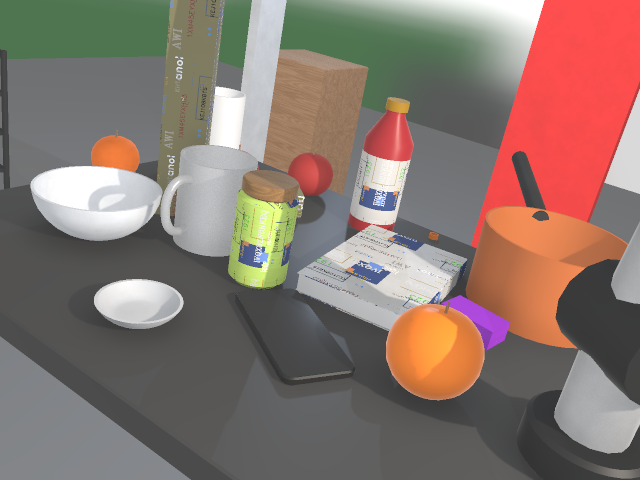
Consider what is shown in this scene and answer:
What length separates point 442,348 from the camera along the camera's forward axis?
50.9 cm

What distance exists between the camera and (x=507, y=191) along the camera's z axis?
7.152 feet

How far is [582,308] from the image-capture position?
461 mm

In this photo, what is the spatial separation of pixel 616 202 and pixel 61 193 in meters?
4.331

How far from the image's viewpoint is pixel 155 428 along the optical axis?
468mm

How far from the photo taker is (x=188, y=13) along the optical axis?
707 mm

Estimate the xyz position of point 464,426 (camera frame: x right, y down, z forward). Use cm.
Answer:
(12.0, 15.5, 52.5)

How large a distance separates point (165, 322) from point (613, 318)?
36.4 centimetres

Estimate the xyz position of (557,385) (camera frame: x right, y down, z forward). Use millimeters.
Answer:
(227, 139, 606)

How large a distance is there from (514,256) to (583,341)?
21.2 centimetres

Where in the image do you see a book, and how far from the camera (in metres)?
[381, 276], 0.702 metres

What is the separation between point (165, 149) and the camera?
2.522 feet

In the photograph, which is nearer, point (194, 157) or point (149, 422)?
point (149, 422)

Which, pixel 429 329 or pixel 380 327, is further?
pixel 380 327

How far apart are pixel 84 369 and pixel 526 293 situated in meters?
0.437

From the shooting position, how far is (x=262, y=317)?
60.8 centimetres

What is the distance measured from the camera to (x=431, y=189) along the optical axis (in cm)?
390.0

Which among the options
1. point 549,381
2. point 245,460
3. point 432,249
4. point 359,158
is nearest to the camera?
point 245,460
